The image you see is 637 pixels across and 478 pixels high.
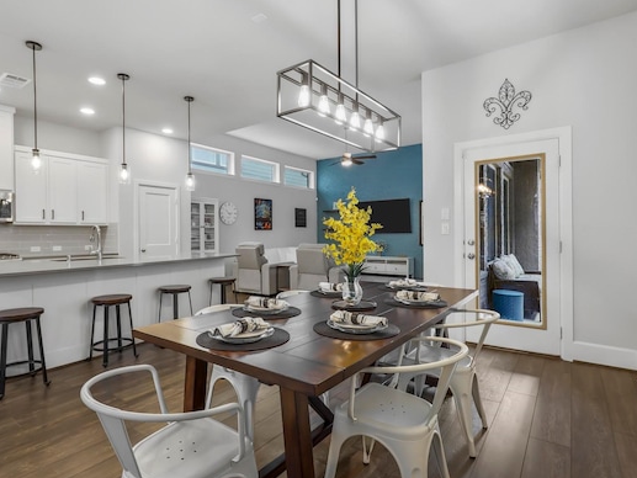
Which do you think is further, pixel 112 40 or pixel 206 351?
pixel 112 40

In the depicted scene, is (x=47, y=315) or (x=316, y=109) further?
(x=47, y=315)

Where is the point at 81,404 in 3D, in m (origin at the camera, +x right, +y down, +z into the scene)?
(-1.71, 1.20, 2.57)

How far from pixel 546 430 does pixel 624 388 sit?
43.5 inches

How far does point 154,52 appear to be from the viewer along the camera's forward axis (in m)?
3.49

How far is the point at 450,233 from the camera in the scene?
4.02 meters

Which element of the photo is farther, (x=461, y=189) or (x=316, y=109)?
(x=461, y=189)

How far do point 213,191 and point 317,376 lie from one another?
22.3ft

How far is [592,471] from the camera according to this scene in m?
1.95

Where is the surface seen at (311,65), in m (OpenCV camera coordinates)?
(-0.04, -0.95, 2.01)

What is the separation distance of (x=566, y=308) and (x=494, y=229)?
36.6 inches

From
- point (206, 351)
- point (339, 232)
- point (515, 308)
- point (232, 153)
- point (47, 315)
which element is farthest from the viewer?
point (232, 153)

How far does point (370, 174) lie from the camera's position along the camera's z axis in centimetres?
940

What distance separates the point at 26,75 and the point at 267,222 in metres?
5.49

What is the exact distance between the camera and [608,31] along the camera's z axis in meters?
3.35

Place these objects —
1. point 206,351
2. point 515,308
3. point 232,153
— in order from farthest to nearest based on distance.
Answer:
1. point 232,153
2. point 515,308
3. point 206,351

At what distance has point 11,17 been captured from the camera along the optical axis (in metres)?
2.78

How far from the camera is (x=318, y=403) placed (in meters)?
2.22

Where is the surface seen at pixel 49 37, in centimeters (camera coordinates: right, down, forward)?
(-240, -180, 310)

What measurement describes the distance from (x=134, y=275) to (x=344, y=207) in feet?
9.34

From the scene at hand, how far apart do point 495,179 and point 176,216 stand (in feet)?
16.8

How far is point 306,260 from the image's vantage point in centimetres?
648

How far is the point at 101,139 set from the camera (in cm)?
609
